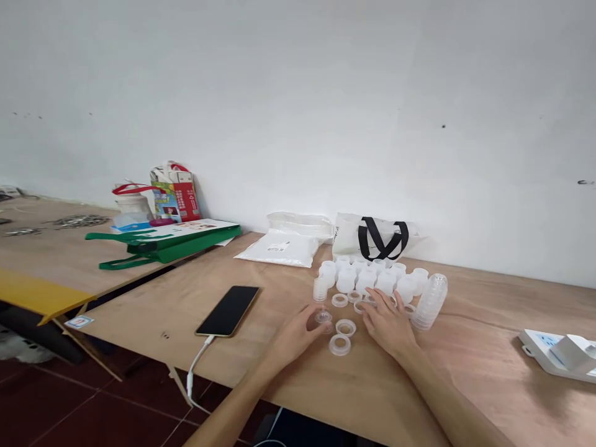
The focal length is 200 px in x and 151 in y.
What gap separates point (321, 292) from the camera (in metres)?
0.515

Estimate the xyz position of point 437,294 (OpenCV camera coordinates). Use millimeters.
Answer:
(293, 200, 369)

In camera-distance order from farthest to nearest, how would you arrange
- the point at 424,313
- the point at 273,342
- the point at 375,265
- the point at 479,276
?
1. the point at 479,276
2. the point at 375,265
3. the point at 424,313
4. the point at 273,342

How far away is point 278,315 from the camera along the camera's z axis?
0.487 m

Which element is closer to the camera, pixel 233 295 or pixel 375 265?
pixel 375 265

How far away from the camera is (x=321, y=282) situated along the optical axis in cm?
50.7

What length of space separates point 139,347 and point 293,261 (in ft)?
1.327

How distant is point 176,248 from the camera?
0.752 m

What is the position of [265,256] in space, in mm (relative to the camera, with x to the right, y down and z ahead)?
(-106, 152, 710)

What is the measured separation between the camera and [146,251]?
0.810 meters

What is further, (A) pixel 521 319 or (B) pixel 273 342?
(A) pixel 521 319

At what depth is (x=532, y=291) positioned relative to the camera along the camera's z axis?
1.673 feet

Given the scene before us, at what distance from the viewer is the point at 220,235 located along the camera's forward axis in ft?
2.903

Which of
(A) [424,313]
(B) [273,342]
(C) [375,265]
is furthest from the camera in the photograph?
(C) [375,265]

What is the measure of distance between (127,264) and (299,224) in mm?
584

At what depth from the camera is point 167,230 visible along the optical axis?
0.822 metres

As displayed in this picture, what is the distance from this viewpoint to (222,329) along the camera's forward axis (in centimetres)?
53.0

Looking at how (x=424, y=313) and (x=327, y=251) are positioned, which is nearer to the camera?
(x=424, y=313)

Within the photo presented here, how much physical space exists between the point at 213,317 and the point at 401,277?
0.547 meters

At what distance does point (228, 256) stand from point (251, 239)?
140mm

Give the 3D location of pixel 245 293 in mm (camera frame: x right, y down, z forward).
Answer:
(-177, 327, 737)

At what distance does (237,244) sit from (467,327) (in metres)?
0.813

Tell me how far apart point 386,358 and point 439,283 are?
0.728 feet
